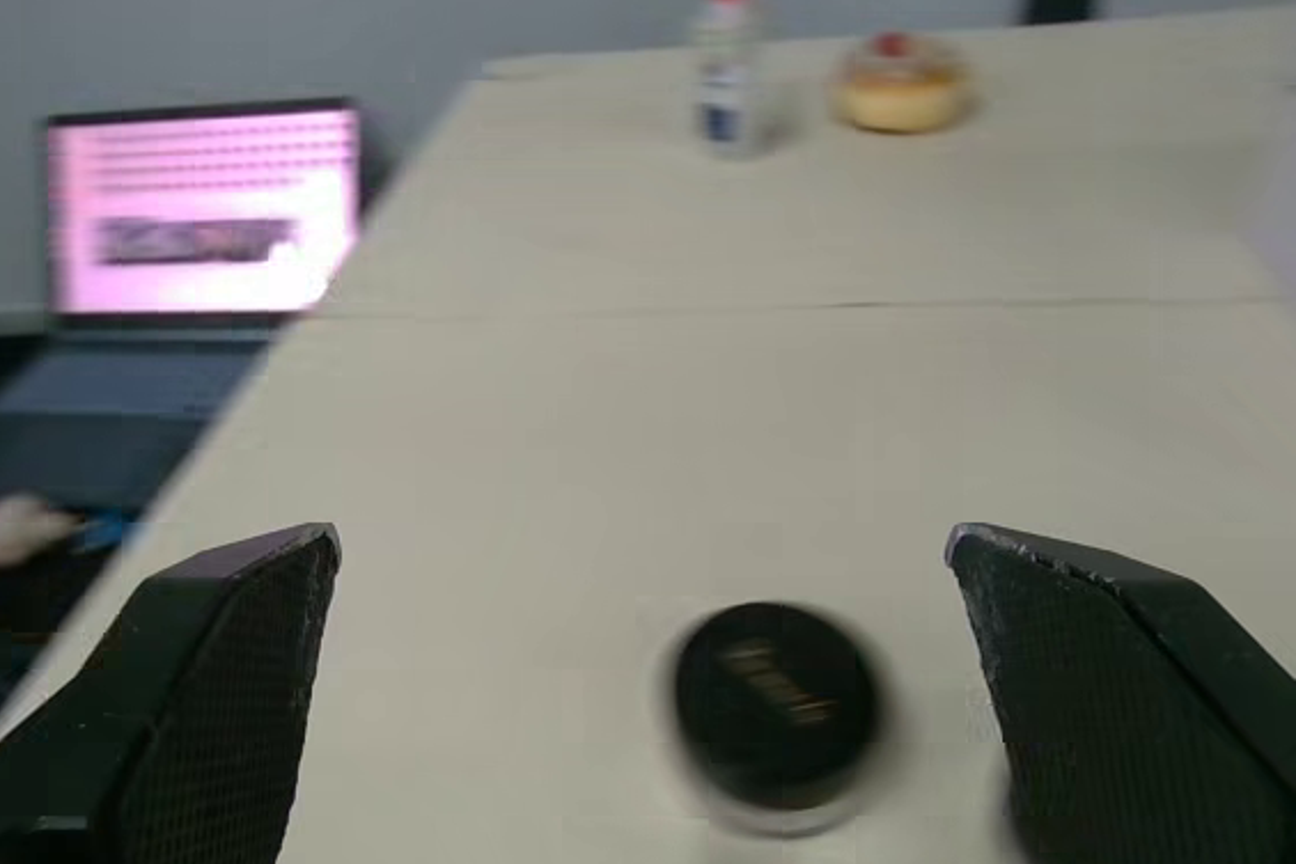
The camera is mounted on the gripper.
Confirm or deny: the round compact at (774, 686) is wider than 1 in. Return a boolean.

true

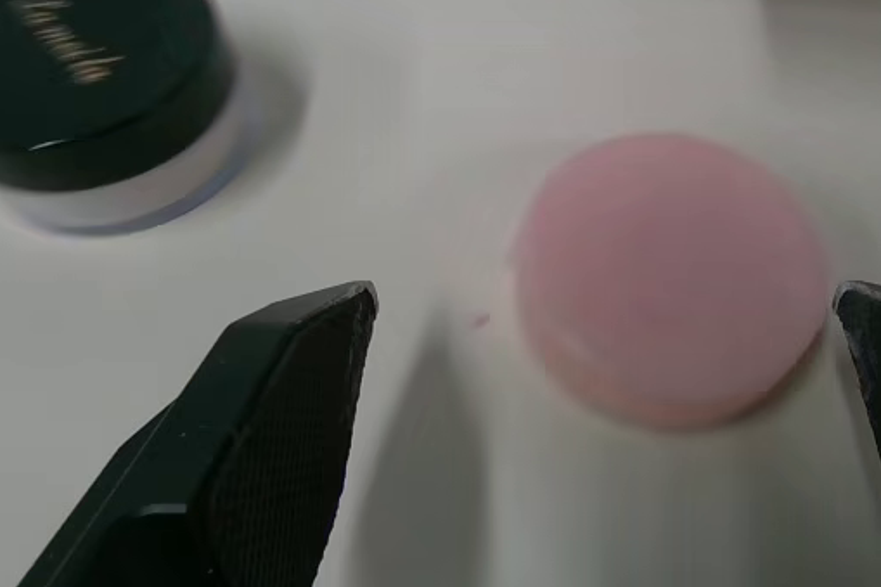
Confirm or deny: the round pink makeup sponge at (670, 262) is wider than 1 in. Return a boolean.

true

